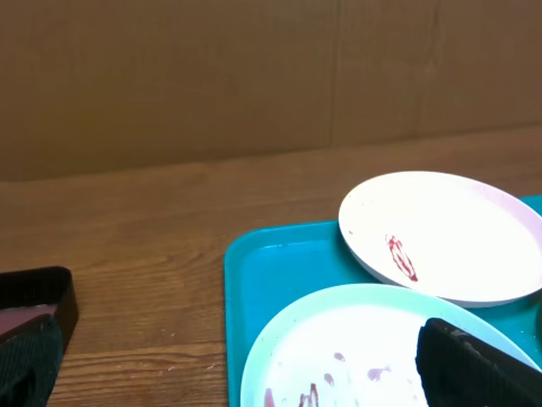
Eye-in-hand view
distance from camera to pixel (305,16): 50.9 cm.
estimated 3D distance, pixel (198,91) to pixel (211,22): 9.8 cm.
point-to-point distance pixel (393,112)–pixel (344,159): 11.9 cm.
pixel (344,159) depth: 57.3 cm.
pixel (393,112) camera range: 60.5 cm.
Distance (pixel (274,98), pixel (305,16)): 12.1 cm.
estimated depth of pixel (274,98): 56.9 cm.
